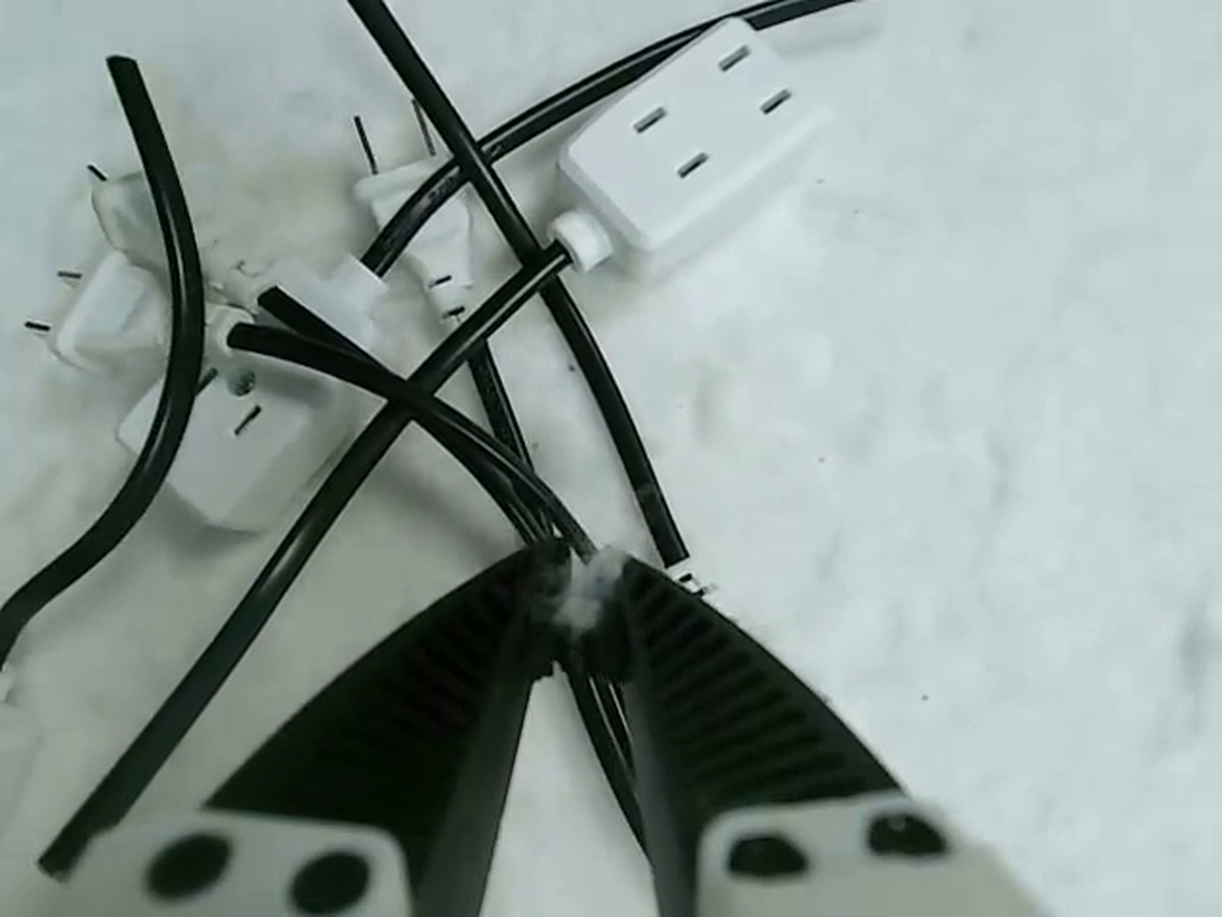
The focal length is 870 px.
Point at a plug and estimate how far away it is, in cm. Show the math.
Pixel: (684, 153)
Endpoints: (569, 247), (790, 71)
Size in the image = √((790 - 569)² + (247 - 71)²) = 283 px
True size ≈ 5.5 cm
Depth = focal length · true size / size in the image = 870 · 5.5 / 283 = 16.9 cm
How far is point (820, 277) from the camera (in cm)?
18.2
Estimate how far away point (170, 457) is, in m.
0.164
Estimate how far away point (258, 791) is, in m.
0.083
